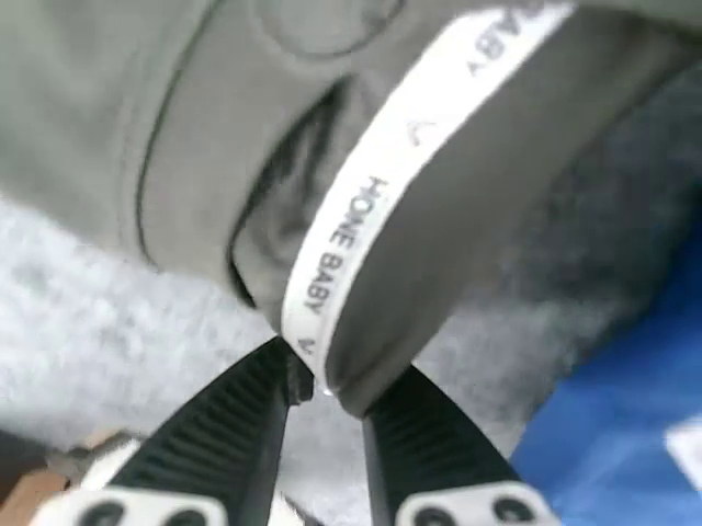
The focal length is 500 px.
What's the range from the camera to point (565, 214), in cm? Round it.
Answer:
about 10 centimeters
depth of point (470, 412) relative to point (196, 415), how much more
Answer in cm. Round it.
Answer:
about 6 centimeters
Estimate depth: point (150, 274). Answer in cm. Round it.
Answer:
about 14 centimeters
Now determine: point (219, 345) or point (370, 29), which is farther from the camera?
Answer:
point (219, 345)
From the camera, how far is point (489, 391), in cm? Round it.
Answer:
about 15 centimeters
